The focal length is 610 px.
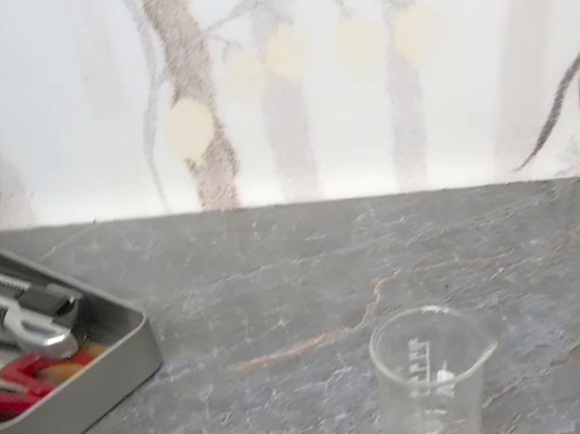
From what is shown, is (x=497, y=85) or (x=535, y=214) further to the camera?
(x=497, y=85)

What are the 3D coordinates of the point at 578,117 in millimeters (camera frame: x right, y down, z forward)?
(247, -81, 486)

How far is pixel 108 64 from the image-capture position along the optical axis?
50.5 centimetres

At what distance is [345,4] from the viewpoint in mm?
471

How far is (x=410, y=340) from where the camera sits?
26.1 centimetres

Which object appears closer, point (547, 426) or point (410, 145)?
point (547, 426)

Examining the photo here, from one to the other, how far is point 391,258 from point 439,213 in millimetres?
66

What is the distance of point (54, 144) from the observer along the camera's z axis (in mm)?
533

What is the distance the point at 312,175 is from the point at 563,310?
0.25 metres

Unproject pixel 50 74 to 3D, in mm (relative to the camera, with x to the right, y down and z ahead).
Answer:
(-166, -97, 511)

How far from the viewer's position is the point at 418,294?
370 mm

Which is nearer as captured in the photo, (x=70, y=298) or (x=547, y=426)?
(x=547, y=426)

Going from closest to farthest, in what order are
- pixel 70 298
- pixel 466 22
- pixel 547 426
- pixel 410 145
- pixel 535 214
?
pixel 547 426, pixel 70 298, pixel 535 214, pixel 466 22, pixel 410 145

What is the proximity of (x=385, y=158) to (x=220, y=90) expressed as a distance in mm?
139

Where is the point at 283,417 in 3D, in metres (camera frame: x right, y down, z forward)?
(0.000, 0.094, 0.306)

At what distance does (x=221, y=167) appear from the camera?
0.53m

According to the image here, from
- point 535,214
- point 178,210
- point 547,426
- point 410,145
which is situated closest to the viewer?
point 547,426

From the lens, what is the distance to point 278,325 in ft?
1.21

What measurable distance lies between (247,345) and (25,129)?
0.27 meters

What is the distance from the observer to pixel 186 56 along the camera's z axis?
1.631ft

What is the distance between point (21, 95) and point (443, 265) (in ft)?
1.11

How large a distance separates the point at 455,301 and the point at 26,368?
23.8cm

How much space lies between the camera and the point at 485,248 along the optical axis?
40.1cm
